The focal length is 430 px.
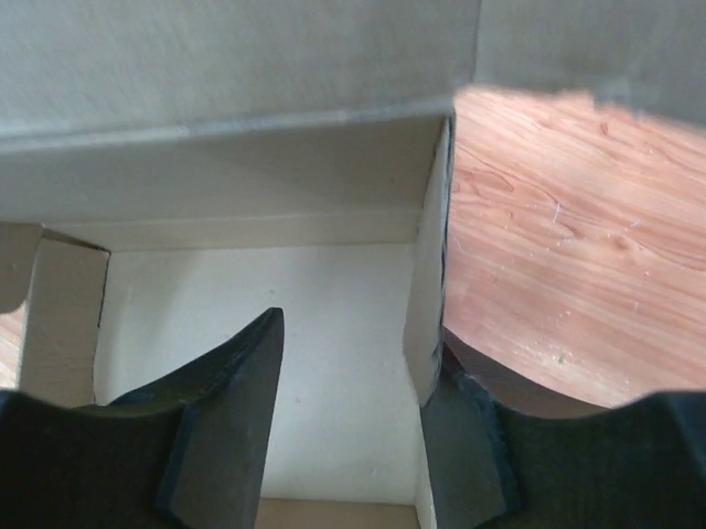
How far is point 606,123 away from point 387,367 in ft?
0.76

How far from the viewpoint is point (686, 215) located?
0.29m

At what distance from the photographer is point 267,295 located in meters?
0.32

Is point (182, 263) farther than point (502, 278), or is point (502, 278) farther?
point (182, 263)

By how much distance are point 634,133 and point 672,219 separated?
65mm

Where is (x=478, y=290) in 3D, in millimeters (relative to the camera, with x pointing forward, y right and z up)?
(298, 89, -20)

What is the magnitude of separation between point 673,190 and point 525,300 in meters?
0.13

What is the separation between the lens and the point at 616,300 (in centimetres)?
28.5

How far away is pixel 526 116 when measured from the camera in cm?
31.2

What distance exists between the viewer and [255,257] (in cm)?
32.3

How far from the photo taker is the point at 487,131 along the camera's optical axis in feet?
1.03

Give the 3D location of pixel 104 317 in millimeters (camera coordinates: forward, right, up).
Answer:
(330, -190, -44)

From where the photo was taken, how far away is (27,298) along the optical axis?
265 millimetres

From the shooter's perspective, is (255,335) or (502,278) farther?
(502,278)

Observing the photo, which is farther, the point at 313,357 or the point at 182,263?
the point at 182,263

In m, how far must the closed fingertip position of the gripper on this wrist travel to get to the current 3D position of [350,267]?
0.16

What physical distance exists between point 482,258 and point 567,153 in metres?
0.10

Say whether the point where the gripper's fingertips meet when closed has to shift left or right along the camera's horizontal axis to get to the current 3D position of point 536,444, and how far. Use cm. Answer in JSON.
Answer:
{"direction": "right", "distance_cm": 2.7}

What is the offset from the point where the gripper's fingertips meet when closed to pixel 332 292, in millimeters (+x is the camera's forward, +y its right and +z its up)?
(163, -6, -3)

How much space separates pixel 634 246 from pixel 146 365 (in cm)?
35.9

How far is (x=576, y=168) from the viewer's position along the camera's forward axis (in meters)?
0.30

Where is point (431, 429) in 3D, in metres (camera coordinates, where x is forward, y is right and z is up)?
(0.111, 0.021, -0.043)

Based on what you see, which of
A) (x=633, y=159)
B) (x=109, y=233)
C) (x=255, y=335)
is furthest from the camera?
(x=633, y=159)

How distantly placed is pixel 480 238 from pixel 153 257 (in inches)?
9.76

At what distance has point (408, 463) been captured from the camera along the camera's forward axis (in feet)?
0.94

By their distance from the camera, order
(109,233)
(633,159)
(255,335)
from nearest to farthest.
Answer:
(255,335)
(109,233)
(633,159)

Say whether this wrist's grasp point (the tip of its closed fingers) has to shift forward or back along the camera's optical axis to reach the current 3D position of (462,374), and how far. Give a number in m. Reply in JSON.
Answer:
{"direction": "back", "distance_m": 0.060}
